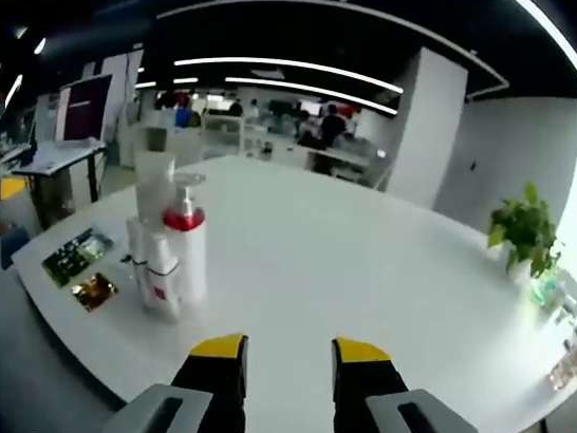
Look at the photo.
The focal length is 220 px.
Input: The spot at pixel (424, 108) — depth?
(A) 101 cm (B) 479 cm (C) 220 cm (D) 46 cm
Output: C
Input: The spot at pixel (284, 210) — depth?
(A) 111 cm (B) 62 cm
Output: B
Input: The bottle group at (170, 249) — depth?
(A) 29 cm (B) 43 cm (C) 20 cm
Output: C
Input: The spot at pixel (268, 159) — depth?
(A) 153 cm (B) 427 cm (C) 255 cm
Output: C
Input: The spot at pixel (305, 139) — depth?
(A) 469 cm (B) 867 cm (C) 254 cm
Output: C
